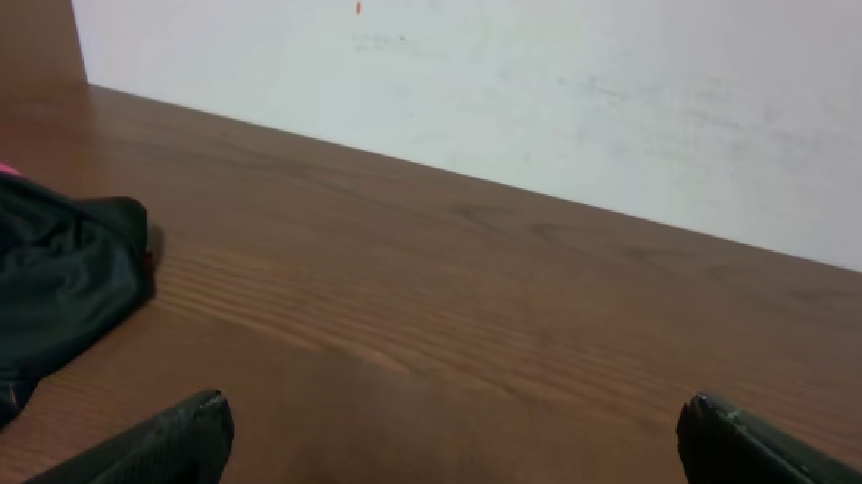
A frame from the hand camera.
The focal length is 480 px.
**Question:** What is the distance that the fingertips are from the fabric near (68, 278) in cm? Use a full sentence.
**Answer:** From the end effector fingertips to the fabric near (68, 278) it is 31.3 cm.

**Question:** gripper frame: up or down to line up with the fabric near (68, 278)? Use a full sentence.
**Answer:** For pointing at the fabric near (68, 278), the required vertical shift in gripper coordinates is down.

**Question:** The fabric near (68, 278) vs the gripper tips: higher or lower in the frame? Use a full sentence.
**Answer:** The fabric near (68, 278) is higher in the frame.

